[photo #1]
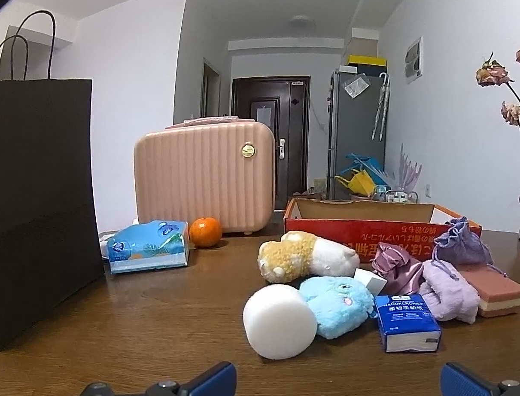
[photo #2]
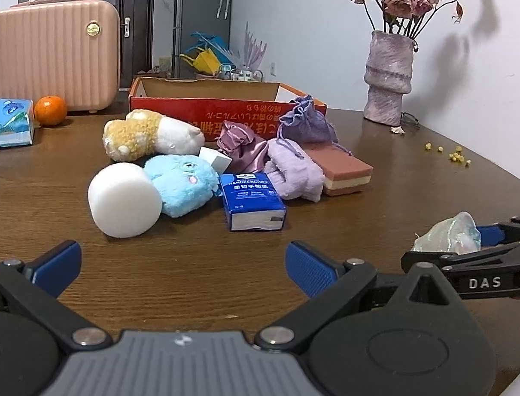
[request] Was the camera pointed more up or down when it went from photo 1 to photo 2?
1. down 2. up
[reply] 1
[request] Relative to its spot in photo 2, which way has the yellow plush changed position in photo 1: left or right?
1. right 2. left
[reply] 1
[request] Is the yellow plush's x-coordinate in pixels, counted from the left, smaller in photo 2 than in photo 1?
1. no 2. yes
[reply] 2
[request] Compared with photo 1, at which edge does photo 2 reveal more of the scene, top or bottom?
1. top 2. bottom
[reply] 2
